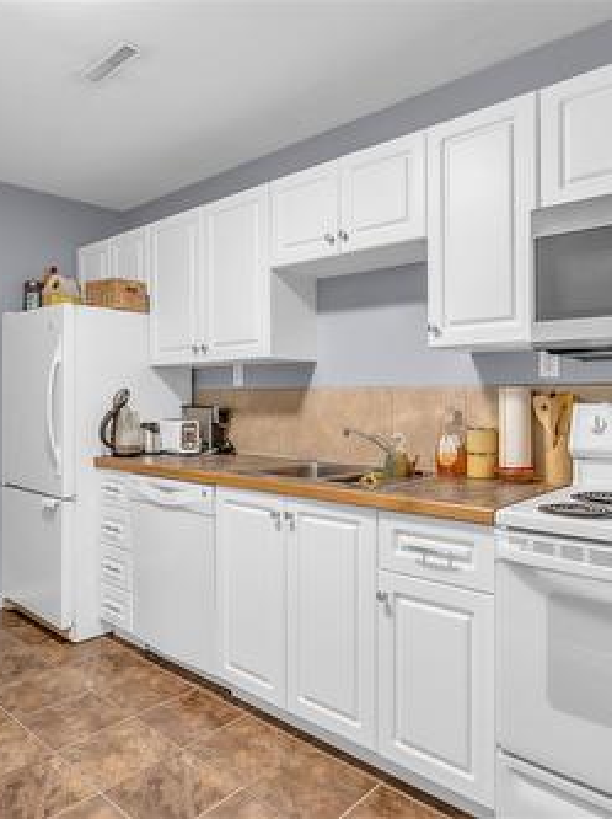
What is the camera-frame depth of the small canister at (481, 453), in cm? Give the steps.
Edges: (481, 426), (481, 478)
True span parallel to the image plane ≈ 20.1 cm
Span in pixels = 478 - 426 = 52 px
Focal length ≈ 600 px
Depth = focal length · true span / span in pixels = 600 · 20.1 / 52 = 231.9 cm
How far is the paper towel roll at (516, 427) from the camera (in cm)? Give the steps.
Edges: (514, 386), (516, 479)
True span parallel to the image plane ≈ 34.8 cm
Span in pixels = √((516 - 514)² + (479 - 386)²) = 93 px
Depth = focal length · true span / span in pixels = 600 · 34.8 / 93 = 224.5 cm
